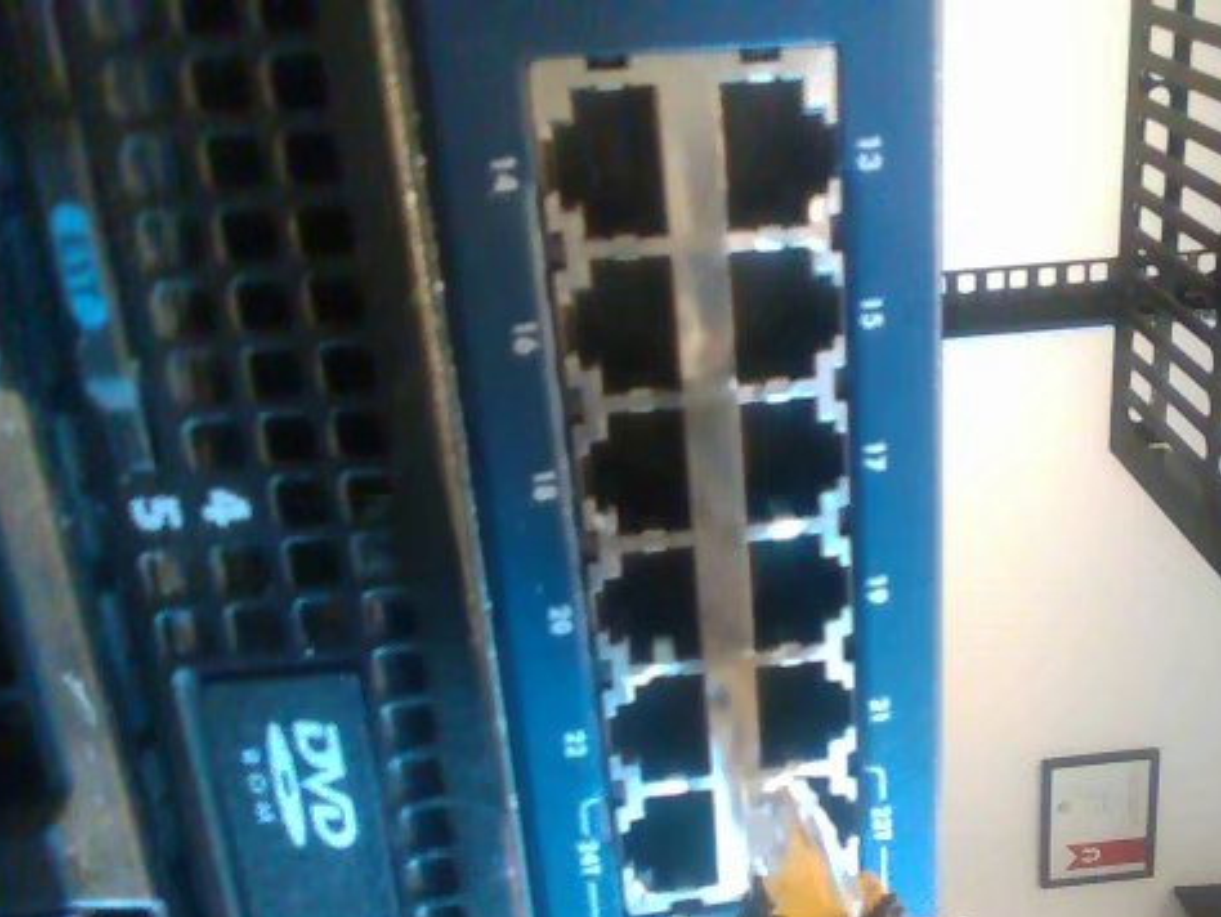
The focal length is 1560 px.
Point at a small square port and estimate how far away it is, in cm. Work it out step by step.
Position in the image: (781, 148)
Endpoints: (776, 80), (784, 224)
Size in pixels = √((784 − 776)² + (224 − 80)²) = 144 px
True size ≈ 1.2 cm
Distance from the camera = focal length × true size ÷ size in pixels = 1560 × 1.2 ÷ 144 = 13.0 cm
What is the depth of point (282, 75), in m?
0.12
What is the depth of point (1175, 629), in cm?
263.5
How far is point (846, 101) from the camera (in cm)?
13.6
